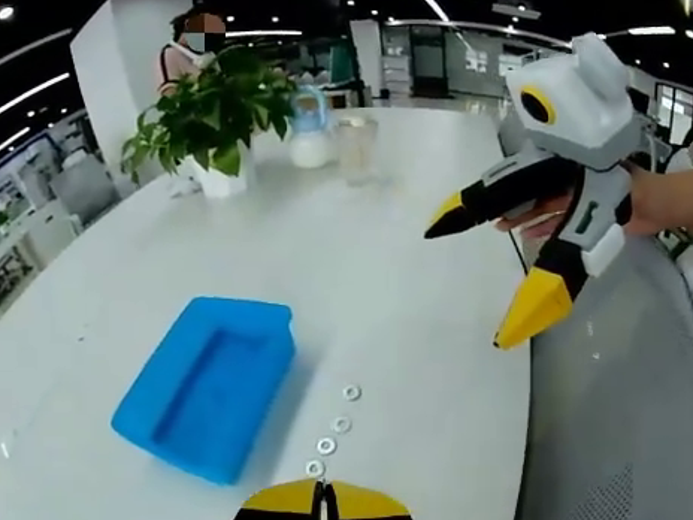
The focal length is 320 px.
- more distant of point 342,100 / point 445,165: point 342,100
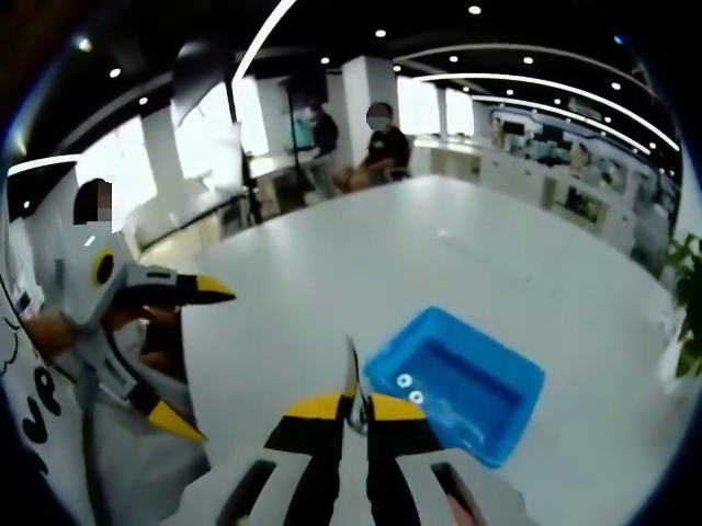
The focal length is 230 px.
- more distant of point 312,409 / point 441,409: point 441,409
